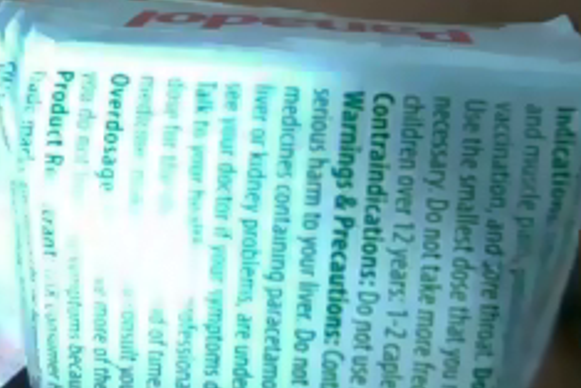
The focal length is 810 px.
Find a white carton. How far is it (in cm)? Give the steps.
Pixel: (302, 174)
Opposite edges: (24, 277), (565, 281)
Size in pixels = √((565 − 24)² + (281 − 277)²) = 541 px
Actual size ≈ 4.5 cm
Depth = focal length × actual size / size in pixels = 810 × 4.5 / 541 = 6.7 cm
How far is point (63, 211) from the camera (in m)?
0.064
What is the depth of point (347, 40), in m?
0.064
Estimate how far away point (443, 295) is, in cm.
6.4
